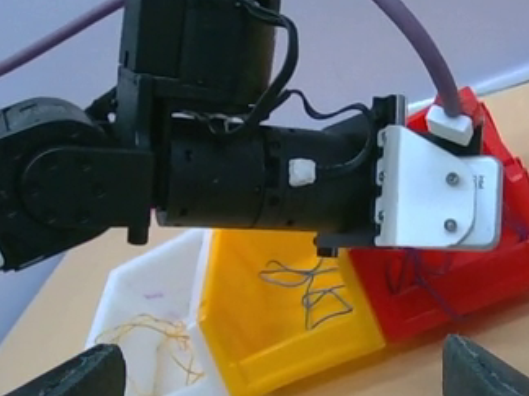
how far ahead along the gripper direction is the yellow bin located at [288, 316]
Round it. About 24 centimeters
